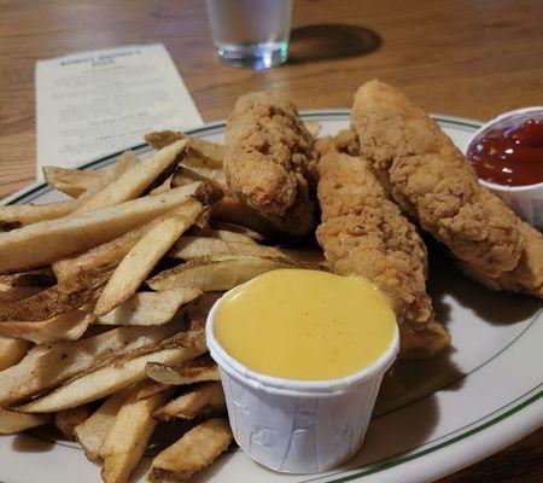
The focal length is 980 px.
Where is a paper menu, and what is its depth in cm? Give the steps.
Pixel: (106, 103)
Endpoints: (36, 123), (182, 81)
Size in the image = √((182 − 36)² + (123 − 81)²) = 152 px
True size ≈ 10.3 cm
Distance from the camera = focal length × true size / size in the image = 980 × 10.3 / 152 = 66.4 cm
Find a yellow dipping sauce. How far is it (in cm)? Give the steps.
Pixel: (305, 325)
Endpoints: (214, 325), (395, 325)
Size in the image = 395 − 214 = 181 px
True size ≈ 6.0 cm
Distance from the camera = focal length × true size / size in the image = 980 × 6.0 / 181 = 32.5 cm
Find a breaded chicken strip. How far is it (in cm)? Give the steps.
Pixel: (375, 246)
Endpoints: (320, 143), (436, 353)
Size in the image = √((436 − 320)² + (353 − 143)²) = 240 px
True size ≈ 9.2 cm
Distance from the camera = focal length × true size / size in the image = 980 × 9.2 / 240 = 37.6 cm
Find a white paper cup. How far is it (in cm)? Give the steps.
Pixel: (298, 411)
Endpoints: (226, 399), (368, 420)
Size in the image = √((368 − 226)² + (420 − 399)²) = 144 px
True size ≈ 4.8 cm
Distance from the camera = focal length × true size / size in the image = 980 × 4.8 / 144 = 32.7 cm
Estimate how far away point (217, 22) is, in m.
0.695
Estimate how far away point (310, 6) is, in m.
0.859
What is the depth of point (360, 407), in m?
0.327
